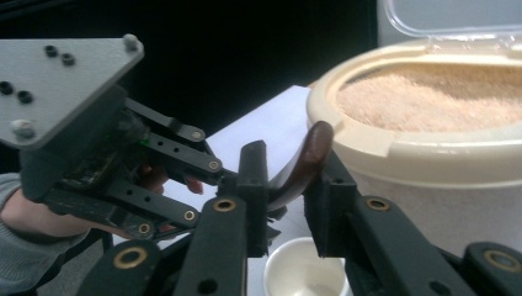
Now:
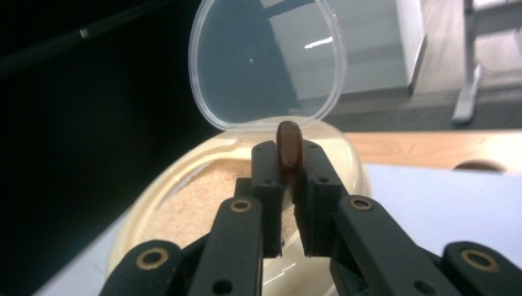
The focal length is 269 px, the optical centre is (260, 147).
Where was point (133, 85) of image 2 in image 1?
[232, 20]
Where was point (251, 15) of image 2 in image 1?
out of view
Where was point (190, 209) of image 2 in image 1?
[378, 94]
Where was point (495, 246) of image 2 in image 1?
out of view
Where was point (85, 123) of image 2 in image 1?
[184, 46]
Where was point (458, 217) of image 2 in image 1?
out of view
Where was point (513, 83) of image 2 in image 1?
out of view
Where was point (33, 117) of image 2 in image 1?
[147, 29]
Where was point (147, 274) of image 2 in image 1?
on the gripper
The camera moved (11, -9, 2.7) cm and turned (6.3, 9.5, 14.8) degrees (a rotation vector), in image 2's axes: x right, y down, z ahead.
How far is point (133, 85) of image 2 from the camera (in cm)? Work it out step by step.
Same point in image 1: (232, 20)
Lens distortion: small
Corrected for the turn = (232, 20) rotated by (-6.3, -9.5, -14.8) degrees = (160, 67)
Disparity in x = 160 − 133 = 27 px
Pixels from centre = 160 − 260 = -100 px
Depth = (focal length × move right − pixels from centre × move ahead) ÷ disparity = (269 × 11 − (-100) × 2.7) ÷ 27 = (2959 − (-270)) ÷ 27 = 3229 ÷ 27 = 119.6 cm
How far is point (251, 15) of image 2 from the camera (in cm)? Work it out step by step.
Same point in image 1: out of view, so can't triangulate
Depth ≈ 21.5 cm
